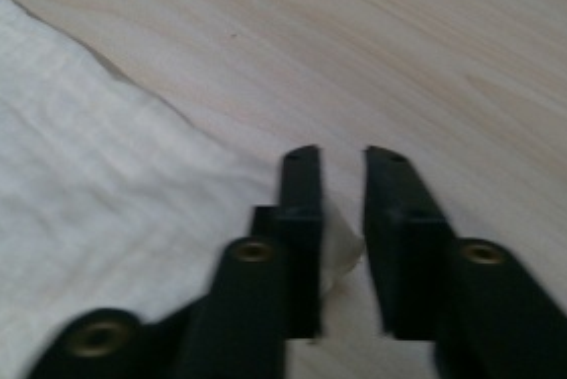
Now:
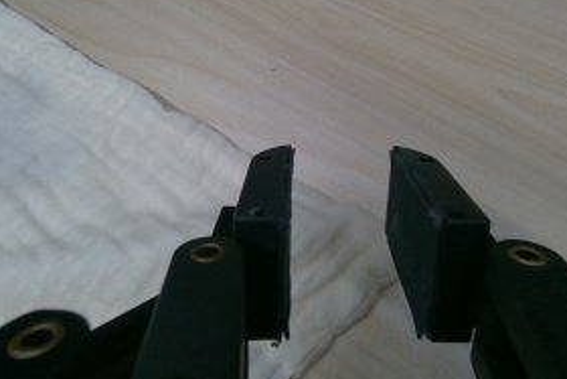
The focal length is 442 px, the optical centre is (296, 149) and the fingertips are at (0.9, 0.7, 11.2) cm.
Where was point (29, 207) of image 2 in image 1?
out of view
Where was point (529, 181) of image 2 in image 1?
[488, 173]
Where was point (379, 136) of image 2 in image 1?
[342, 118]
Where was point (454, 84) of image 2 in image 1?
[422, 66]
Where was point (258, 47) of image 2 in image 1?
[217, 9]
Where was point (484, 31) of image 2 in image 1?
[457, 11]
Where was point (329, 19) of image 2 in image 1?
out of view
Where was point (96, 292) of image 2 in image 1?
[20, 279]
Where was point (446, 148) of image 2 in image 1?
[409, 134]
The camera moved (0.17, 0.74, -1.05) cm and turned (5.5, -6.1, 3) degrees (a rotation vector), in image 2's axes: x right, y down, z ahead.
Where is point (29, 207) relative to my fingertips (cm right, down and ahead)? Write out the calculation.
Match in image 1: out of view, so can't triangulate
Estimated depth: about 16.1 cm
Right of the camera = (x - centre x) * depth / focal length = (29 - 296) * 16.1 / 442 = -9.7 cm
Down from the camera = (y - centre y) * depth / focal length = (207 - 149) * 16.1 / 442 = 2.1 cm
From the fingertips = (right, down, depth) - fingertips = (-9.7, 2.1, 16.1) - (0.9, 0.7, 11.2) = (-10.6, 1.4, 4.9) cm
Between the fingers? no
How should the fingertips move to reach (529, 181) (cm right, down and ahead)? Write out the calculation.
Match in image 1: (488, 173)
Lens distortion: small
Corrected for the turn = (488, 173) rotated by (-5.5, 6.1, -3) degrees = (551, 206)
Shift in y = 206 - 181 = 25 px
Pixels from centre = 206 - 149 = 57 px
Depth = (focal length * move down - pixels from centre * move ahead) / shift = (442 * 0.74 - 57 * (-1.05)) / 25 = (327.08 - (-59.85)) / 25 = 386.93 / 25 = 15.5 cm
Right of the camera = (x - centre x) * depth / focal length = (529 - 296) * 15.5 / 442 = 8.2 cm
Down from the camera = (y - centre y) * depth / focal length = (181 - 149) * 15.5 / 442 = 1.1 cm
From the fingertips = (right, down, depth) - fingertips = (8.2, 1.1, 15.5) - (0.9, 0.7, 11.2) = (7.3, 0.4, 4.3) cm
Between the fingers? no
